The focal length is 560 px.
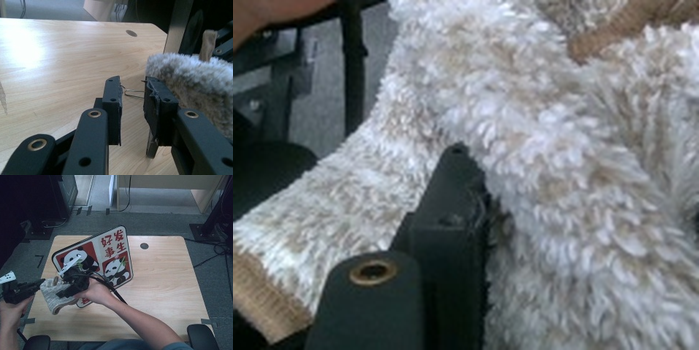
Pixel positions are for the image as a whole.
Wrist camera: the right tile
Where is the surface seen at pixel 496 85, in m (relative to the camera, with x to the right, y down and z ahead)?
(0.005, -0.013, 0.083)

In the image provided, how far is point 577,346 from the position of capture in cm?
7.0

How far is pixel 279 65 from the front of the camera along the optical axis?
1.480m

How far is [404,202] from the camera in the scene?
4.57 inches

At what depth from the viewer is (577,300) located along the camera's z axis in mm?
71

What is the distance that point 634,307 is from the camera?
0.217 feet

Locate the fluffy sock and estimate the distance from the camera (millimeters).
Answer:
(570,162), 74 millimeters

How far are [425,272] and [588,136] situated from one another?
2.9 cm

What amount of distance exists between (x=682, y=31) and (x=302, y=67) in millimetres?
1434

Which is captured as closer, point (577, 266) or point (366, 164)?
point (577, 266)

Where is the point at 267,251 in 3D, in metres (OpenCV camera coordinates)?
(-0.037, 0.014, 0.112)

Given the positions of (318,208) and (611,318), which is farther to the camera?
(318,208)

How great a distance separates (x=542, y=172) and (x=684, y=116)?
1.07 inches

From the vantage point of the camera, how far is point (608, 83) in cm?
8.5

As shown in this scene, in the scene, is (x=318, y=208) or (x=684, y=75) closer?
(x=684, y=75)

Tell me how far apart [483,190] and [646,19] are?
0.039 m

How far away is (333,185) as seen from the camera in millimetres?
127

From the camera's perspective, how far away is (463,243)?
7.3cm
